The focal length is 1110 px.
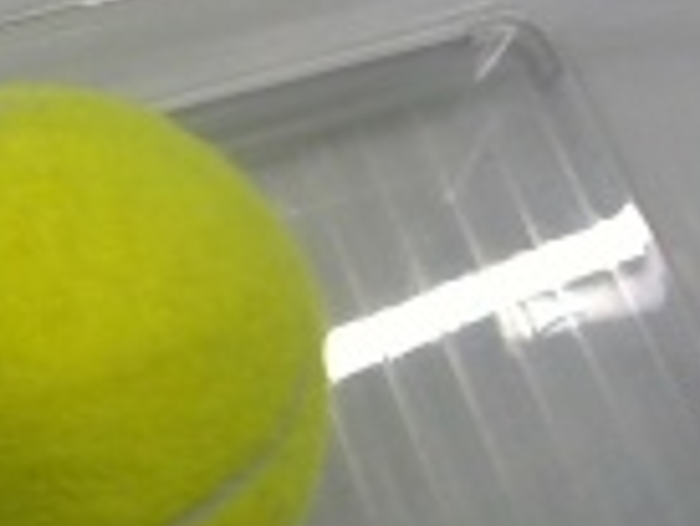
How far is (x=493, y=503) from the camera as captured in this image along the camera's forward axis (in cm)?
16.6

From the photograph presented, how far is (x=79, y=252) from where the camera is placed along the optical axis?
108mm

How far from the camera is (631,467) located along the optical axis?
0.563 feet

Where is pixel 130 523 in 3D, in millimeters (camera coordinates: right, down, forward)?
(-22, 26, 108)

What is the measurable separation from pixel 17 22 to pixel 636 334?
0.112 m

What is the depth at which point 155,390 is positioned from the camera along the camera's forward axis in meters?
0.107

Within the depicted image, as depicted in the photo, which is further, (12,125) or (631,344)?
(631,344)

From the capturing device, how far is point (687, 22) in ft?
0.662

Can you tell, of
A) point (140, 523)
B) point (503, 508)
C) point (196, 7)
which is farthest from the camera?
point (196, 7)

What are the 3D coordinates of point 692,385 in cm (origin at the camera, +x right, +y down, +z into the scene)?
(5.1, 1.9, 17.8)

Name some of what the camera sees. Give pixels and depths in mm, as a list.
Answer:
- yellow tennis ball (53, 385): 104 mm

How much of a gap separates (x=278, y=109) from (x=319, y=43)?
1.5 centimetres

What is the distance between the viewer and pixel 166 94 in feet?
0.588

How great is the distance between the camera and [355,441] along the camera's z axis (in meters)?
0.166

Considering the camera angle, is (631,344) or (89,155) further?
(631,344)

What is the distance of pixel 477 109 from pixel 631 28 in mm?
33

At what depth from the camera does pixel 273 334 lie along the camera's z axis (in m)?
0.117

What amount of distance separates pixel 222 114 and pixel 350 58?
24 millimetres
